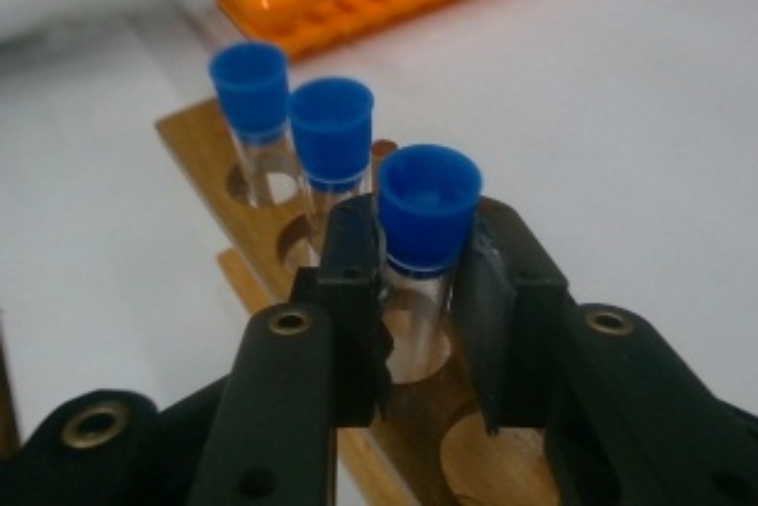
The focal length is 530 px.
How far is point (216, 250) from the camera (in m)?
0.243
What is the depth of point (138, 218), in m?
0.260
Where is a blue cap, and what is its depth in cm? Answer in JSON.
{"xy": [429, 179], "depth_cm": 8.0}
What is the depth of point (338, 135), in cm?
8.1
